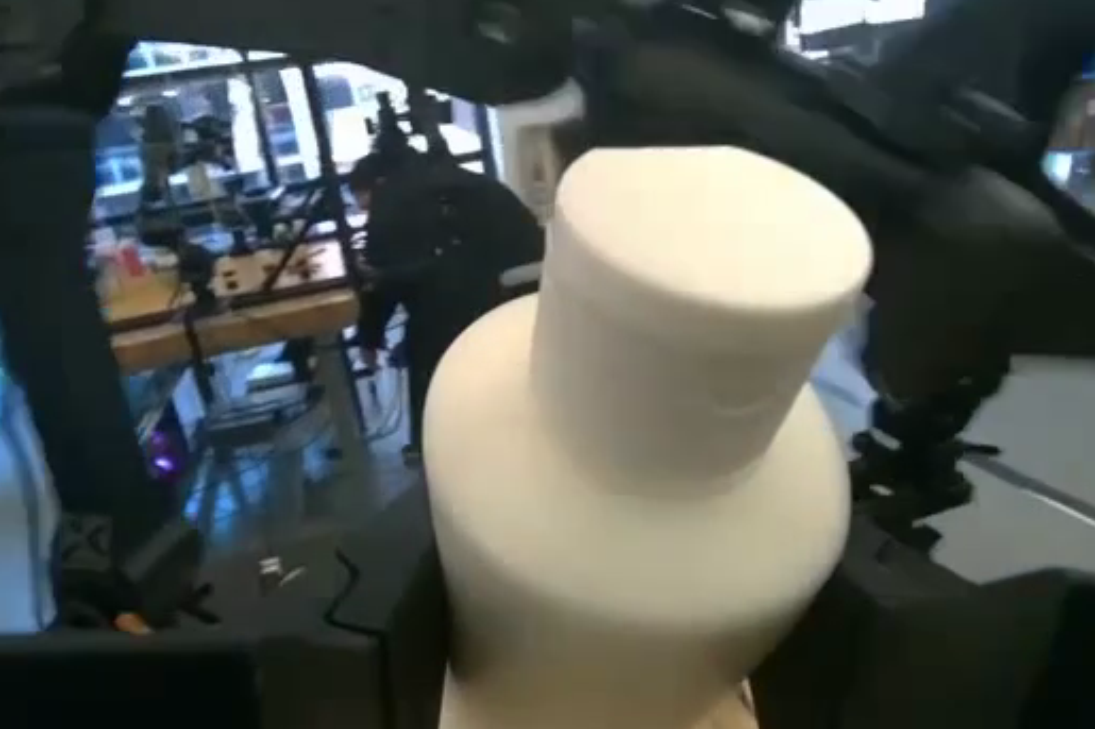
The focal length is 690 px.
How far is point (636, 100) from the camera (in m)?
0.239
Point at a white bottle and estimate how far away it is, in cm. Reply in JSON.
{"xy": [643, 445], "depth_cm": 6.6}
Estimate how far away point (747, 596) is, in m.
0.071
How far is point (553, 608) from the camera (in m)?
0.070
